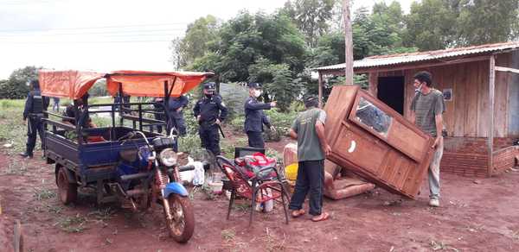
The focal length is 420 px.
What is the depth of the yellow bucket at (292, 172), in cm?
625.8
